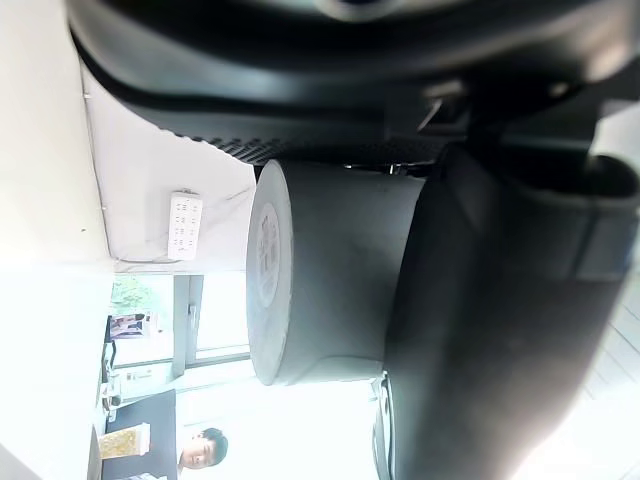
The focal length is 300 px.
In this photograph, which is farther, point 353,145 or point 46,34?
point 46,34

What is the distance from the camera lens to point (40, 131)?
378 millimetres

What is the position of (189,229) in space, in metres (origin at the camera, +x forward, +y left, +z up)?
(0.823, 0.406, 0.073)

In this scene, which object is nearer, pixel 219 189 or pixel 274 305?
pixel 274 305

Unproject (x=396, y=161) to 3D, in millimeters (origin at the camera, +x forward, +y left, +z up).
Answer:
(78, -16, 25)

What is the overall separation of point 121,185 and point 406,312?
834mm

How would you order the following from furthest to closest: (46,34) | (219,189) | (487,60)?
(219,189), (46,34), (487,60)

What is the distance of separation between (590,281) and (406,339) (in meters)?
0.03

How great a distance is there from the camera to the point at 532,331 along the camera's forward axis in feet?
0.15

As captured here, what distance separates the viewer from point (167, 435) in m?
0.95

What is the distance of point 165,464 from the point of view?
900 mm

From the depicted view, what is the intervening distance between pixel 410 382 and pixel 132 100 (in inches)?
3.19

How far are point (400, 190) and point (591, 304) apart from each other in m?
0.05

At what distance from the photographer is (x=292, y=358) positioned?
69 mm

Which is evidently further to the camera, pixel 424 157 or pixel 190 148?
pixel 190 148

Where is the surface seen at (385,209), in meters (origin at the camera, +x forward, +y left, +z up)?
(0.075, -0.013, 0.012)

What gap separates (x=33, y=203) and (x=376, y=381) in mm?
499

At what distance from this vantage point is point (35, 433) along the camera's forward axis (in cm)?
37.5

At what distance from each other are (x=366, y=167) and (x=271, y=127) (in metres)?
0.03

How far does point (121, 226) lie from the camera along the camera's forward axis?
76.7 cm

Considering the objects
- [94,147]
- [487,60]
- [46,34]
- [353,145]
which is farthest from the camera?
[94,147]

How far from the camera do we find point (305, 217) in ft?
0.23

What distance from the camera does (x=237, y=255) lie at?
3.243 ft
